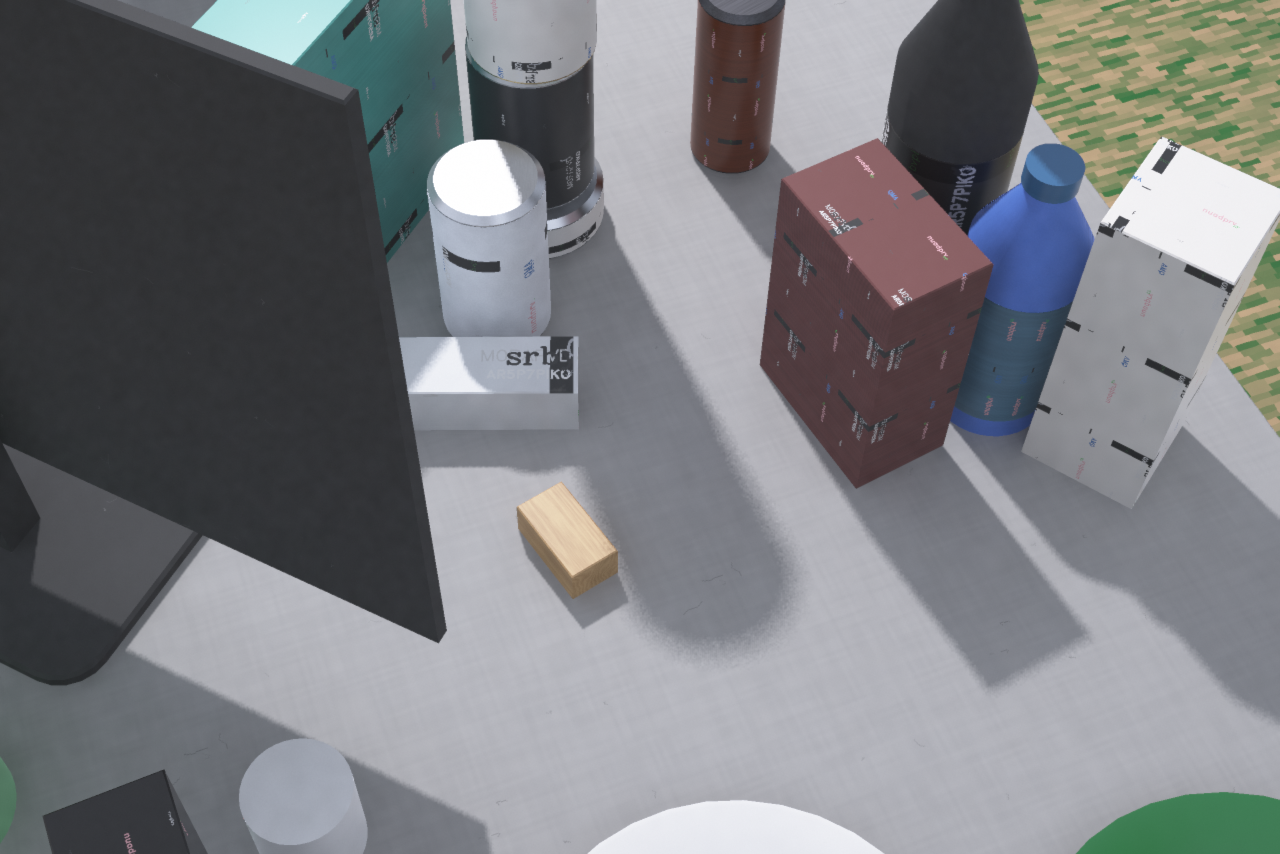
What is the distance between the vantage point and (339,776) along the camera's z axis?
0.806 m

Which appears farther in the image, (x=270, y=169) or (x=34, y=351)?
(x=34, y=351)

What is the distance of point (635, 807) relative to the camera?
85.9 cm

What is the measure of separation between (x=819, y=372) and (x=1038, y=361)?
0.121 metres

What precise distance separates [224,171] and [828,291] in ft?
1.283

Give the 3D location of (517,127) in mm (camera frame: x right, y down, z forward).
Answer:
(-71, -174, 985)

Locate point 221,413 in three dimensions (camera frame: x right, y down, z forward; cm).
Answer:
(-18.3, -0.6, 74.1)

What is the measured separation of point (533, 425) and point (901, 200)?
254 millimetres

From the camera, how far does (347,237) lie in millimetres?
590

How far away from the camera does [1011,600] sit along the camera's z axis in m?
0.932

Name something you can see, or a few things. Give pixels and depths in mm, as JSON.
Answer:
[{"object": "box", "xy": [870, 310], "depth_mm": 864}, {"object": "can", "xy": [491, 240], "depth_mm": 938}]

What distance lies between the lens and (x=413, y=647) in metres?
0.910

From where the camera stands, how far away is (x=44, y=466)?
3.157ft

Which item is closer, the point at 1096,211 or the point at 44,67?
the point at 44,67

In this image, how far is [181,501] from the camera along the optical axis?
836mm

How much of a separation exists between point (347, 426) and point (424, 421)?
0.947 ft

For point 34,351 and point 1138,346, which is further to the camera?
point 1138,346

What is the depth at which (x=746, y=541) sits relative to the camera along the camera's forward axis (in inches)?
37.45
